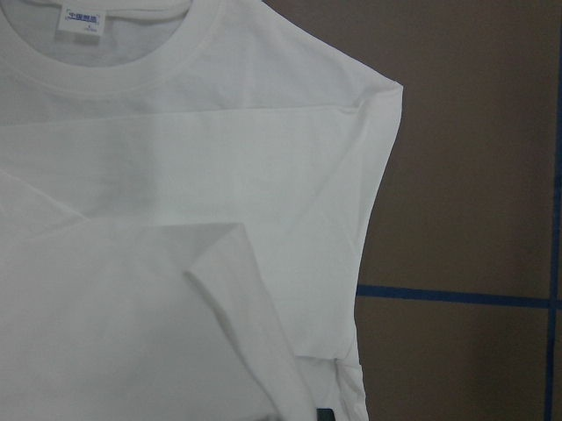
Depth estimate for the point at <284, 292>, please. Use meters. 0.339 m or so.
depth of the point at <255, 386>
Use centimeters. Close to 28.2 cm.
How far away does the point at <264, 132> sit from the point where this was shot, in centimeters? I'd estimate 34.6 cm.
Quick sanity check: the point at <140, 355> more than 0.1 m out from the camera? yes
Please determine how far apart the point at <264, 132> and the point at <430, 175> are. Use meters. That's roughly 0.169 m.
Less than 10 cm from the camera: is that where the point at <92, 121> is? no
